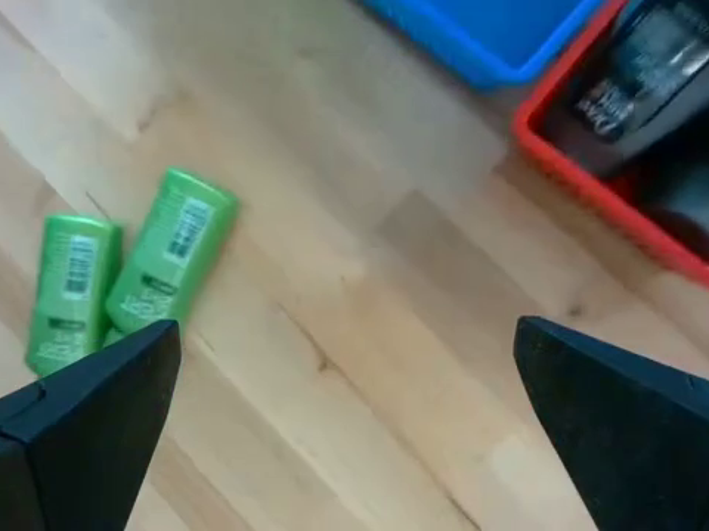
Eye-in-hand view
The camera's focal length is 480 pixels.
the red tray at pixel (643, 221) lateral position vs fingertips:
4.0 inches to the right
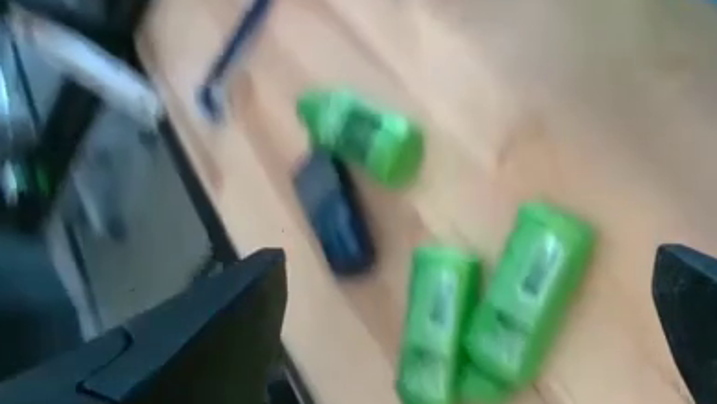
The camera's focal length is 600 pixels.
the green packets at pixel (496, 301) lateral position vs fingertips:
0.8 inches to the right
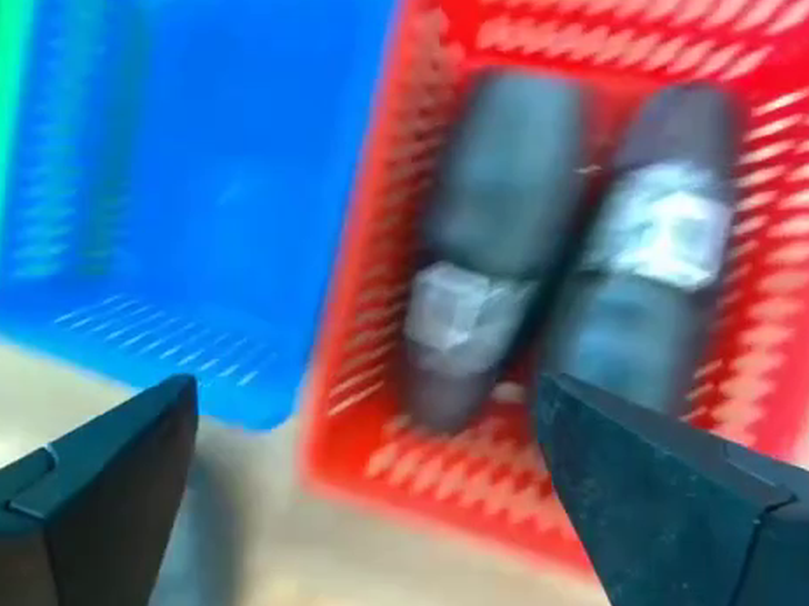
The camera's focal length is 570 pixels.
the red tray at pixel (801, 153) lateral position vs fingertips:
4.3 inches to the right
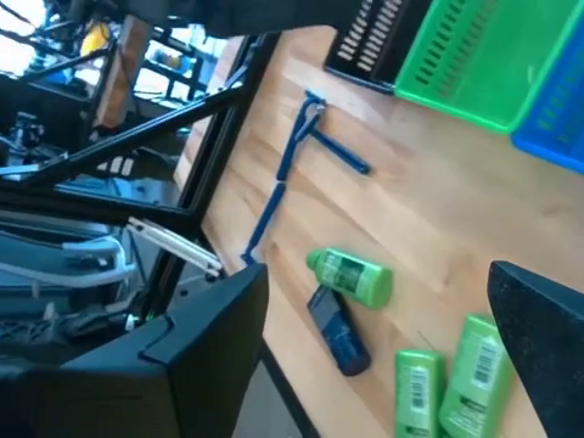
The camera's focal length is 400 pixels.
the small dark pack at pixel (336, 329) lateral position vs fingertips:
0.9 inches to the left
